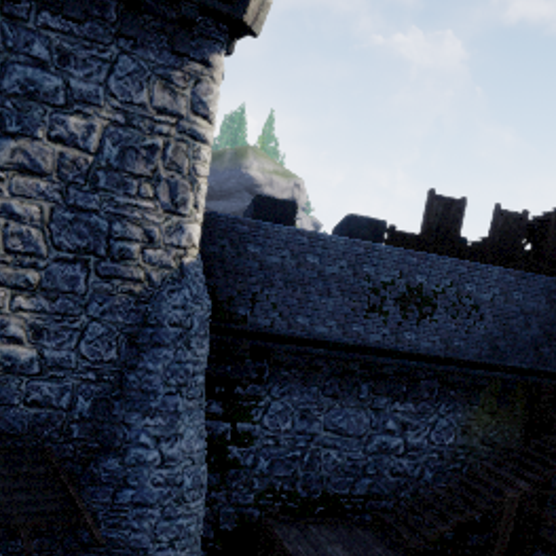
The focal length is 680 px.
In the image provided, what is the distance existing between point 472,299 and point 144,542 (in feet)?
34.4

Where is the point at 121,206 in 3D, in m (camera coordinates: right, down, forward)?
(-3.02, -1.28, 13.63)

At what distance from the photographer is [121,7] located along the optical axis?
1343 cm

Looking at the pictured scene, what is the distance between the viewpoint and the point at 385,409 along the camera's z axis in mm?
18184

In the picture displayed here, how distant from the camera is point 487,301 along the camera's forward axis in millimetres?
18313

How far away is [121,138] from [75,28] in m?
1.92

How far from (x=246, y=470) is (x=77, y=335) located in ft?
20.4

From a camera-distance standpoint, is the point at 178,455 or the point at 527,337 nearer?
the point at 178,455

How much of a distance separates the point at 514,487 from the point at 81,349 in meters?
10.7

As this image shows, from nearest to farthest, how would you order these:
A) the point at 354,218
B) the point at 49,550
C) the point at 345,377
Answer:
the point at 49,550
the point at 345,377
the point at 354,218

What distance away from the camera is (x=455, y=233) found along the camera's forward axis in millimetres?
18977

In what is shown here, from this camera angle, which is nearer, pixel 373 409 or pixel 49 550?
pixel 49 550

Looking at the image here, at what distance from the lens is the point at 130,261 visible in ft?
45.2

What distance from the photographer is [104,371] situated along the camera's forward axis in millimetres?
13662

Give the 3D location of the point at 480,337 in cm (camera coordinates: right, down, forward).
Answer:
(551, 169, 1833)

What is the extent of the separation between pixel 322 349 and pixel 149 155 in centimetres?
643

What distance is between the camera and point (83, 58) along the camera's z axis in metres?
13.2

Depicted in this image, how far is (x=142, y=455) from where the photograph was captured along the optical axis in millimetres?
13558

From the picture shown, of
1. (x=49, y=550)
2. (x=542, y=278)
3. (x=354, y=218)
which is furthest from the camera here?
(x=354, y=218)

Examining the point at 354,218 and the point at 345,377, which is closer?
the point at 345,377

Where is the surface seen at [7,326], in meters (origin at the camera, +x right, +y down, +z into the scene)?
(-5.07, 0.98, 12.79)

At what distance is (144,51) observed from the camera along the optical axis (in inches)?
538

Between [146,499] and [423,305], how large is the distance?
869 cm
